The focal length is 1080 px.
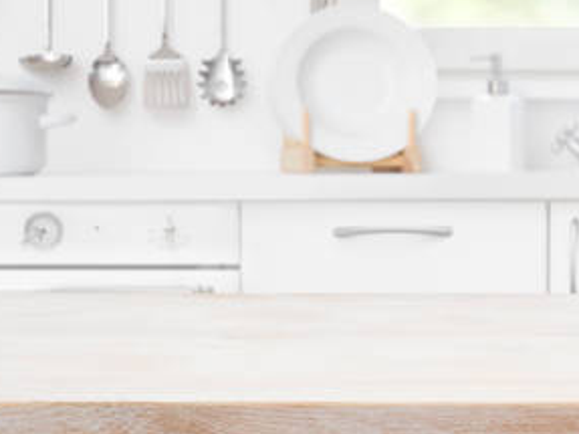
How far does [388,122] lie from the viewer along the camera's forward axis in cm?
216

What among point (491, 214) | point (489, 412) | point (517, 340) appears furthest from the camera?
point (491, 214)

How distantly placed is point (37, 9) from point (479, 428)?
2.11 metres

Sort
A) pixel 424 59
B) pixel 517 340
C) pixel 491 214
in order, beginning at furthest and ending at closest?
1. pixel 424 59
2. pixel 491 214
3. pixel 517 340

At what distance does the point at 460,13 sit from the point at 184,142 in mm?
699

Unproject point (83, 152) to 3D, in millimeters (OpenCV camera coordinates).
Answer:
(-458, -144, 2405)

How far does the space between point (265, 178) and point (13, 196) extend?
1.41ft

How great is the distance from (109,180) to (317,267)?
38cm

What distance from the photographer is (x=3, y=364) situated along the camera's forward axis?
1.85 feet

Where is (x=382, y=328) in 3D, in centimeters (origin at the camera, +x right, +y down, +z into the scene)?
(6, 7, 67)

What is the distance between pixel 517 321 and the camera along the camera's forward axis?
0.70 meters

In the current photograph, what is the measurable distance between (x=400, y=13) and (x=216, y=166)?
554 millimetres

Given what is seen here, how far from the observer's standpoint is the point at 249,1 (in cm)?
239

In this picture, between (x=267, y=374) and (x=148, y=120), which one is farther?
(x=148, y=120)

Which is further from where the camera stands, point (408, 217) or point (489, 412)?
point (408, 217)

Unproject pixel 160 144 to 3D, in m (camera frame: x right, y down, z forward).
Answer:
(-0.29, -0.16, 2.40)

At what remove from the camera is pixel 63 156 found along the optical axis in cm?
240

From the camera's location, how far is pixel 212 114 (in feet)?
7.87

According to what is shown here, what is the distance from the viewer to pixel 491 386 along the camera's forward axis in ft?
1.64

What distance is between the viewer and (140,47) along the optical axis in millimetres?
2399

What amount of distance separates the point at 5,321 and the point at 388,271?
1.16m

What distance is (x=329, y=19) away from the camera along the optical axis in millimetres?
2145

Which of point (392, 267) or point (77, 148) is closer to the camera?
point (392, 267)
